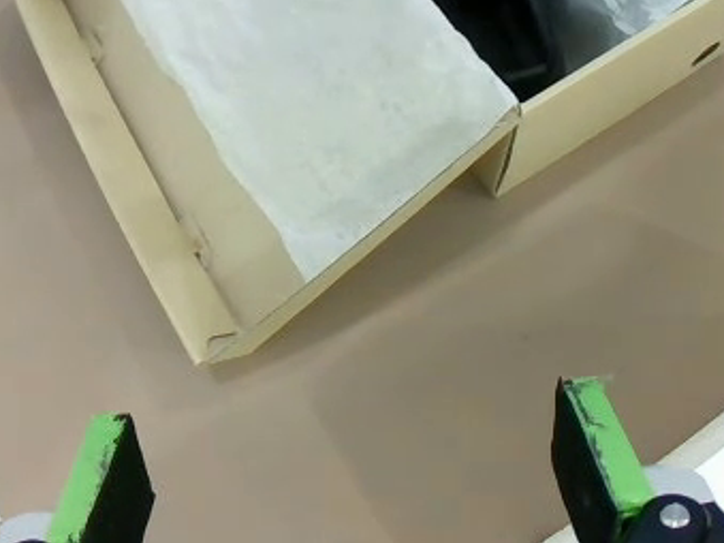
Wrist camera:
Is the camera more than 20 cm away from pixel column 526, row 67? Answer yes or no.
yes
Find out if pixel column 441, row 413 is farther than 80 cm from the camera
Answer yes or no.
no
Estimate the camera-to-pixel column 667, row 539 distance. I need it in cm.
9.2 cm
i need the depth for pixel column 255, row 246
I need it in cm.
46.6 cm
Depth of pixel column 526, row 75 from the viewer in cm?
41.7 cm
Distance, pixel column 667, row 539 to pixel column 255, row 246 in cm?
39.2 cm
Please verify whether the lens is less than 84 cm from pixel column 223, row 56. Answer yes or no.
yes
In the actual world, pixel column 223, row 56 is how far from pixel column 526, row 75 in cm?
18.1 cm
